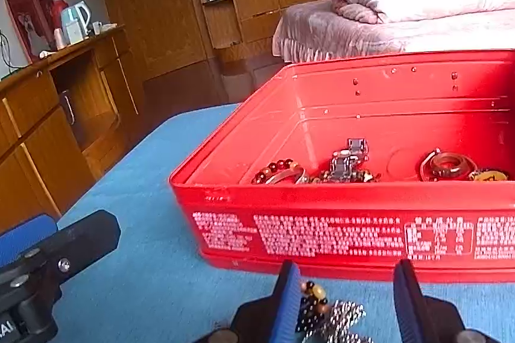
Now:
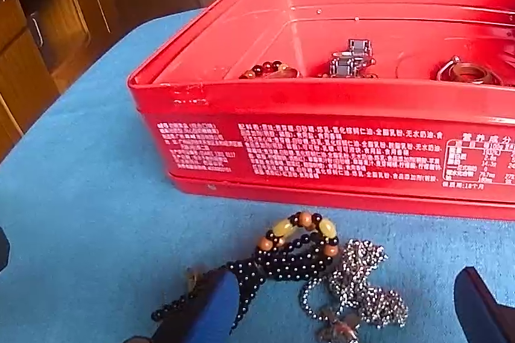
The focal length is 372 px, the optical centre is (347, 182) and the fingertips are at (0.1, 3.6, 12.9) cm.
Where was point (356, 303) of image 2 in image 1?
out of view
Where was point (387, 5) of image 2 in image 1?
[383, 102]
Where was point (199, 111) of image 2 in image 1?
[224, 205]
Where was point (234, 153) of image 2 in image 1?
[251, 237]
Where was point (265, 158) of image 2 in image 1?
[274, 241]
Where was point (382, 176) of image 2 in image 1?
[360, 253]
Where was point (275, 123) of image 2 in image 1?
[280, 215]
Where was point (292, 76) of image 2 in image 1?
[297, 176]
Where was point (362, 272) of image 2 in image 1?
[344, 324]
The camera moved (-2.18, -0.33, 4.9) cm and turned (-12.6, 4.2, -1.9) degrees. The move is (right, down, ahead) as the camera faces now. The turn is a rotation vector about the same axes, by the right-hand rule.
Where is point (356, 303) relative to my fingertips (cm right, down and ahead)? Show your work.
In image 1: out of view, so can't triangulate
Estimated depth ≈ 13.1 cm
Right of the camera ≈ 0.3 cm
Down from the camera ≈ 4.5 cm
Offset = (right, down, depth) - fingertips = (0.3, 4.5, 13.1) - (0.1, 3.6, 12.9) = (0.2, 0.9, 0.2) cm
Between the fingers? yes
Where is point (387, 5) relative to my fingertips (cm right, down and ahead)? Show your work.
In image 1: (383, 102)
Lens distortion: too large to triangulate
Estimated depth ≈ 30.7 cm
Right of the camera ≈ 3.6 cm
Down from the camera ≈ -16.0 cm
Offset = (right, down, depth) - fingertips = (3.6, -16.0, 30.7) - (0.1, 3.6, 12.9) = (3.5, -19.6, 17.8) cm
Between the fingers? no
